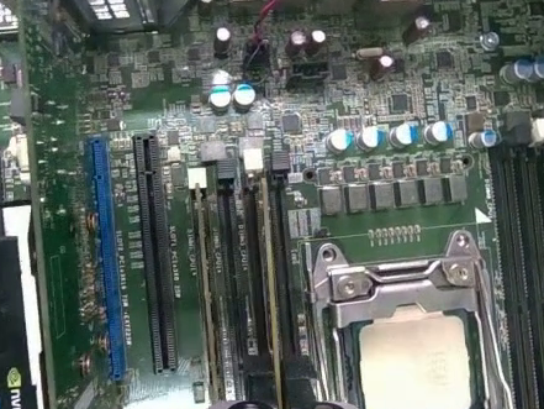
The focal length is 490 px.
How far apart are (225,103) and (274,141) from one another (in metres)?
0.025

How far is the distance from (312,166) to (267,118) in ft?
0.087

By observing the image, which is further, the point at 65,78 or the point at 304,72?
the point at 304,72

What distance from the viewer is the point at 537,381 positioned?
0.208 metres

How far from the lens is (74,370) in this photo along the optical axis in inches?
5.26

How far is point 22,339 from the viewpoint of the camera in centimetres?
11.8

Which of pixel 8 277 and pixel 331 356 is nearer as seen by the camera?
pixel 8 277

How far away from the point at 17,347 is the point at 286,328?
0.326ft

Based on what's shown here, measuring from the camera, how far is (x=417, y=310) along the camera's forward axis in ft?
0.646

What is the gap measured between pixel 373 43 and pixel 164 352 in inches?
5.88

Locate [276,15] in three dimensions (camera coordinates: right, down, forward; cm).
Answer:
(0.2, -7.6, 19.4)

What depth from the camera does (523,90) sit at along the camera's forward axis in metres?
0.210

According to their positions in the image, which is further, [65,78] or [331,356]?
[331,356]

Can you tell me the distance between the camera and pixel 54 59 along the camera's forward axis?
0.454 ft

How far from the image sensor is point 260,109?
0.641 feet

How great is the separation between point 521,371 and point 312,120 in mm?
133

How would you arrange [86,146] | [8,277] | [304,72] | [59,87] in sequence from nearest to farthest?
[8,277], [59,87], [86,146], [304,72]

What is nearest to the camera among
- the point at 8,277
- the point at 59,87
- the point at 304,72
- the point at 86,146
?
the point at 8,277

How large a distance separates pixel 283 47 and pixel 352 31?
30 millimetres

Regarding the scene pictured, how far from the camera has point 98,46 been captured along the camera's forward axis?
18.8cm

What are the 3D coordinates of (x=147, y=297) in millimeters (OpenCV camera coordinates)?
(-48, 36, 188)

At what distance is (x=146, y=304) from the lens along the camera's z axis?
18.9cm

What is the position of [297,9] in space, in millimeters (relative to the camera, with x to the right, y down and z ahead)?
(10, -78, 193)
